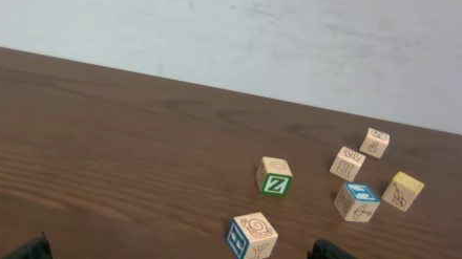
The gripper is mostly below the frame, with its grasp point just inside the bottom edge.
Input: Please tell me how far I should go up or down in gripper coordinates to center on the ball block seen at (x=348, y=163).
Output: 14.5 centimeters down
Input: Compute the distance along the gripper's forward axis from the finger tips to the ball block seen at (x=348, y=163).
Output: 29.5 centimeters
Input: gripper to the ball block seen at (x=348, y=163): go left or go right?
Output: right
